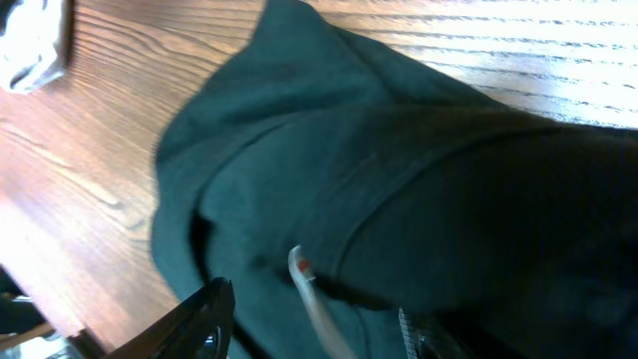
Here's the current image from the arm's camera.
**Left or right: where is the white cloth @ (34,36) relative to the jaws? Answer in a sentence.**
Compared with the jaws, the white cloth @ (34,36) is off to the left.

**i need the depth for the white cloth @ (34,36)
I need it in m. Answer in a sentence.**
Seen from the camera, the white cloth @ (34,36) lies at a depth of 0.282 m.

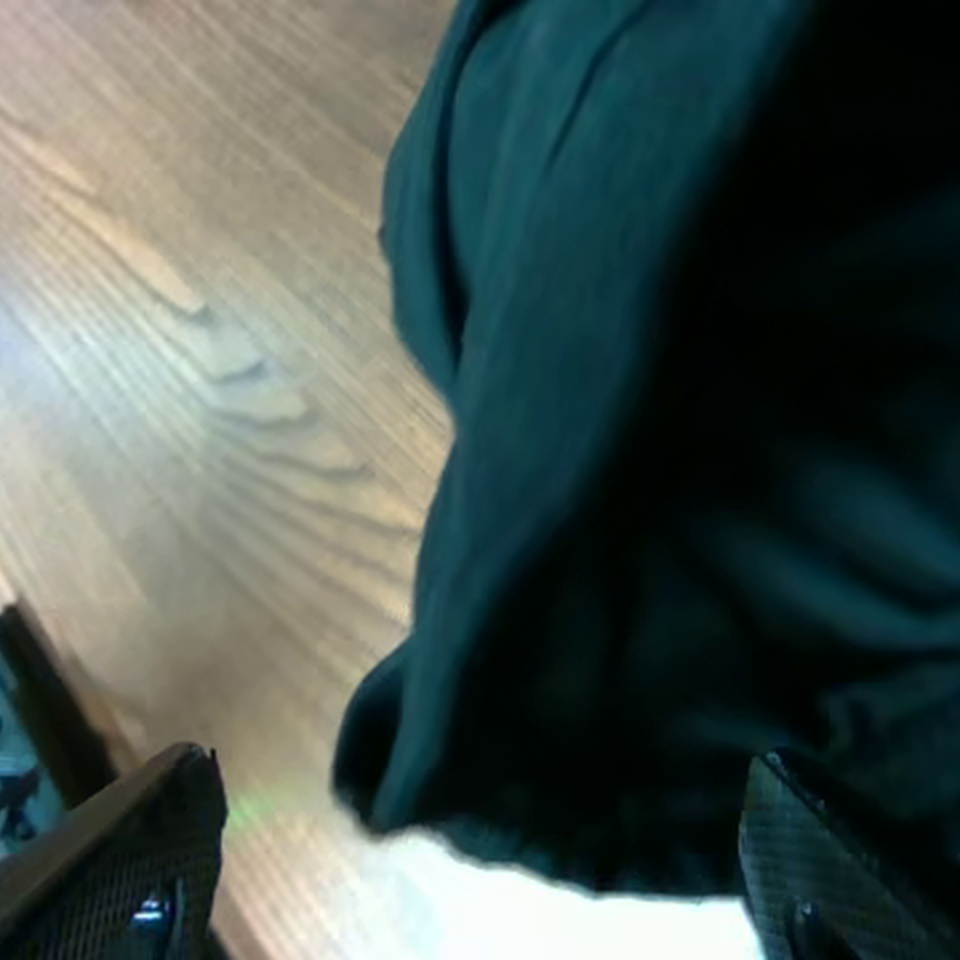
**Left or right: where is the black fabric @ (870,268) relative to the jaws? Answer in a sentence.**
Compared with the jaws, the black fabric @ (870,268) is off to the right.

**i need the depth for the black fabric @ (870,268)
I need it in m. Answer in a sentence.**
Seen from the camera, the black fabric @ (870,268) lies at a depth of 0.175 m.

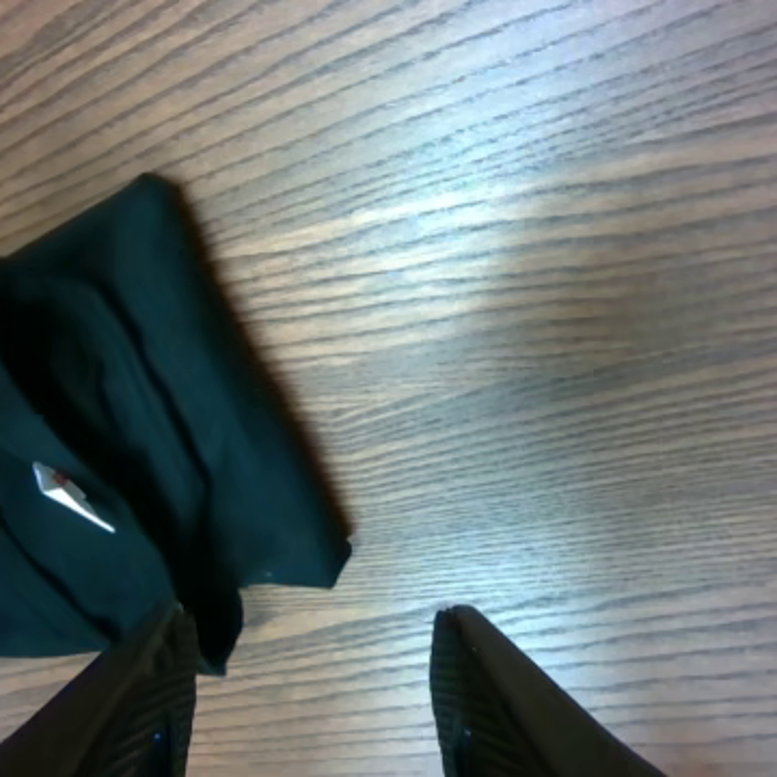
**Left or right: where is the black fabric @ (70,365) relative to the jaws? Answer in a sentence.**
Compared with the jaws, the black fabric @ (70,365) is off to the left.

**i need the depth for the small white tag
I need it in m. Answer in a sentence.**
Seen from the camera, the small white tag lies at a depth of 0.260 m.

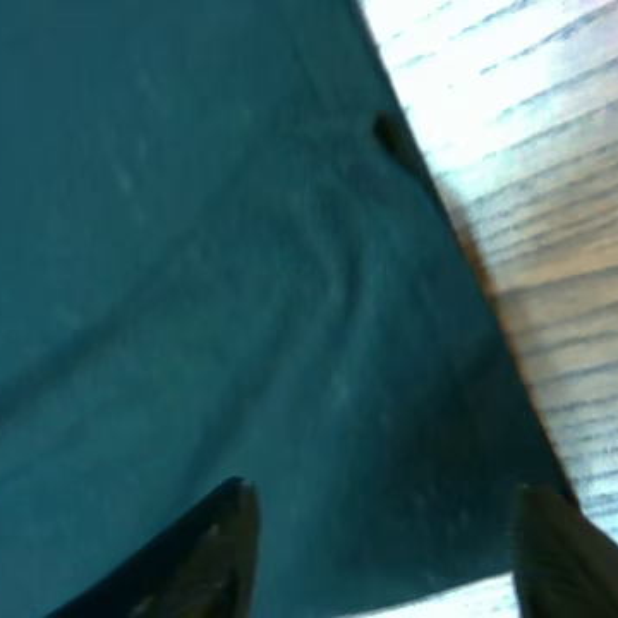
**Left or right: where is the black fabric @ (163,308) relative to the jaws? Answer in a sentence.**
Compared with the jaws, the black fabric @ (163,308) is off to the left.

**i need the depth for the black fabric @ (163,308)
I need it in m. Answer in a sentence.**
Seen from the camera, the black fabric @ (163,308) lies at a depth of 0.176 m.

